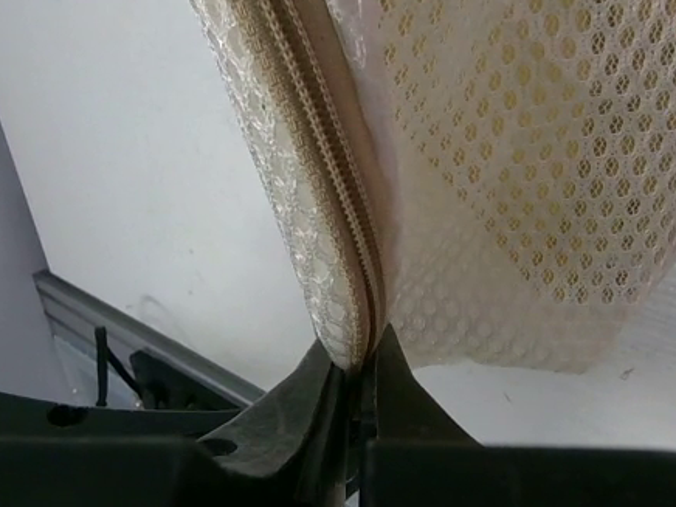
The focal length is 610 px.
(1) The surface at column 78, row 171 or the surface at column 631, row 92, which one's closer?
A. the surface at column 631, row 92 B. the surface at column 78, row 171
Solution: A. the surface at column 631, row 92
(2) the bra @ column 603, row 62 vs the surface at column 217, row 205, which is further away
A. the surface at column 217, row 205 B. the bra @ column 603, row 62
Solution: A. the surface at column 217, row 205
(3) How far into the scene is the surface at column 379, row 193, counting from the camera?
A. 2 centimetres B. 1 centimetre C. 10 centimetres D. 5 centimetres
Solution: C. 10 centimetres
